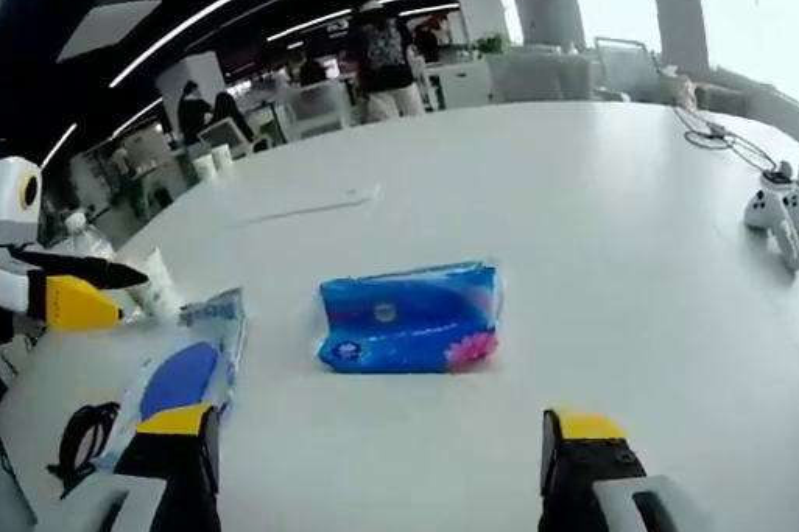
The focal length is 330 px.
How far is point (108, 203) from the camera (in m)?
3.980
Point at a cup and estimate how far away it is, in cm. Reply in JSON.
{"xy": [221, 153], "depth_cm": 102.4}
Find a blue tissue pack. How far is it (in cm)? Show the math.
Location: (425, 318)
Edge pixels: (327, 317), (497, 317)
Apparent size = 497 - 327 = 170 px
Real size ≈ 12.7 cm
Distance from the camera = focal length · real size / apparent size = 330 · 12.7 / 170 = 24.7 cm
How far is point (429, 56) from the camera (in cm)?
438.2
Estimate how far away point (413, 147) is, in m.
0.642
